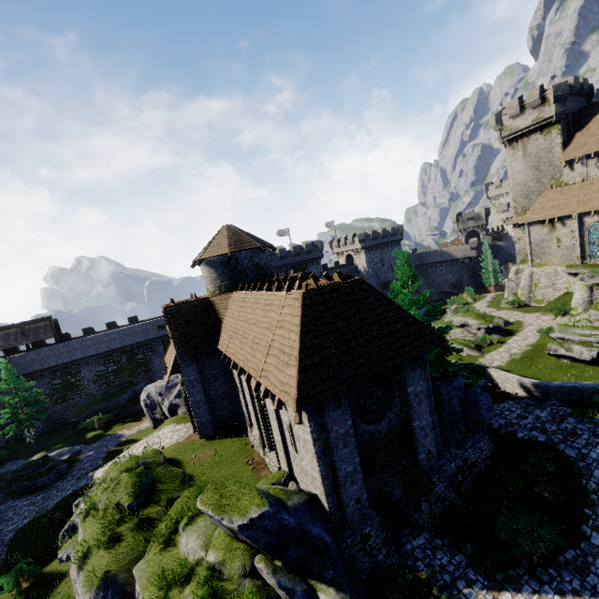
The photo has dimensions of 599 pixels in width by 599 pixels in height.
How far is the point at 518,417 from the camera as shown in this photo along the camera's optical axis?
1566cm

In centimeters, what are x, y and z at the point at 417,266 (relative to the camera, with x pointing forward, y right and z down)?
(6606, 2612, -733)

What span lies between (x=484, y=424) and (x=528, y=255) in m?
33.1

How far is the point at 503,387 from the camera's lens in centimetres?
1886

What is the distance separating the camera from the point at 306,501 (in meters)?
10.7

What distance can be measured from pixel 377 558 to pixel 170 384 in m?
21.8

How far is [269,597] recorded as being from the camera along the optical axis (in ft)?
29.7

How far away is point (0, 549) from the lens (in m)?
19.5

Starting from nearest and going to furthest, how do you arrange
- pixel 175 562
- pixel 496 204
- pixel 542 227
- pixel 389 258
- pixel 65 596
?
pixel 175 562, pixel 65 596, pixel 542 227, pixel 389 258, pixel 496 204

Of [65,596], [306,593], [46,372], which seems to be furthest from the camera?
[46,372]

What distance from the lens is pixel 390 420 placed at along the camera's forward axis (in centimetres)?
1192

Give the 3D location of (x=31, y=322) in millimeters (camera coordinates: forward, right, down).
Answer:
(39594, -35449, 3031)

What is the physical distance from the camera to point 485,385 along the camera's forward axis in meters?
19.5

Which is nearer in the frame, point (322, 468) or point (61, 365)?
point (322, 468)

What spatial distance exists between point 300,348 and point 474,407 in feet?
32.0

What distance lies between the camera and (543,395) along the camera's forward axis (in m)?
17.1

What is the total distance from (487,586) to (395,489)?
4162mm

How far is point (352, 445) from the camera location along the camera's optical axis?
35.3 feet

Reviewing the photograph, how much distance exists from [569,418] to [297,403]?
1471 cm

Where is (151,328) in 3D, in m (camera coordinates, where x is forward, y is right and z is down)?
(44.03, -21.81, 4.20)

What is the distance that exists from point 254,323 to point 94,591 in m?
11.6

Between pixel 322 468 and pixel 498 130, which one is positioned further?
pixel 498 130

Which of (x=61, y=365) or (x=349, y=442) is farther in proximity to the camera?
(x=61, y=365)
